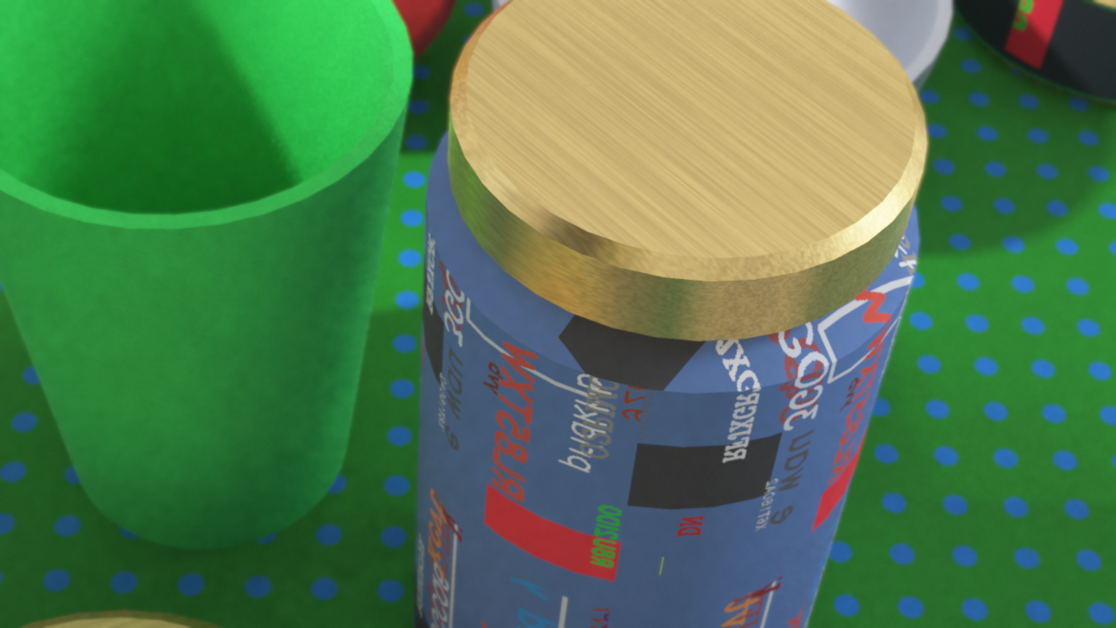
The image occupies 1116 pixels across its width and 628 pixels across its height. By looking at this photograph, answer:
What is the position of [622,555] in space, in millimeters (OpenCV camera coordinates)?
(9, 34, 272)

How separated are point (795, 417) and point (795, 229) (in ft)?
0.098

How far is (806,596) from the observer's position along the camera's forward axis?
305 millimetres

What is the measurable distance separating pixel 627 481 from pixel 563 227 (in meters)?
0.042

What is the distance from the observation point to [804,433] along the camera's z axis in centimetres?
25.9

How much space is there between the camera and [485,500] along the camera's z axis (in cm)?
27.8

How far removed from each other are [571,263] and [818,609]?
5.68 inches

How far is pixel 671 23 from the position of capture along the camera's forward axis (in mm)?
263

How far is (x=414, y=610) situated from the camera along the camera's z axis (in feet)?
1.107

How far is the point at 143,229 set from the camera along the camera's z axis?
279mm

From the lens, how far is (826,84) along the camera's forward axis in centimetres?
25.7

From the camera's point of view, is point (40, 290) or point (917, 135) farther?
point (40, 290)

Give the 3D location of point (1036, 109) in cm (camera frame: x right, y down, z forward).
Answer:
(11.5, -4.9, 46.0)

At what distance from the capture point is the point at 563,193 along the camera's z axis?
23.9cm

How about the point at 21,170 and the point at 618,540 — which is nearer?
the point at 618,540

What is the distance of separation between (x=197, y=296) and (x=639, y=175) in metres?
0.085

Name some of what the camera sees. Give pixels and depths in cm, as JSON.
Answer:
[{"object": "jar", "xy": [656, 309], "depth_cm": 23.8}]

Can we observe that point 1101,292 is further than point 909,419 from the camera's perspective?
Yes
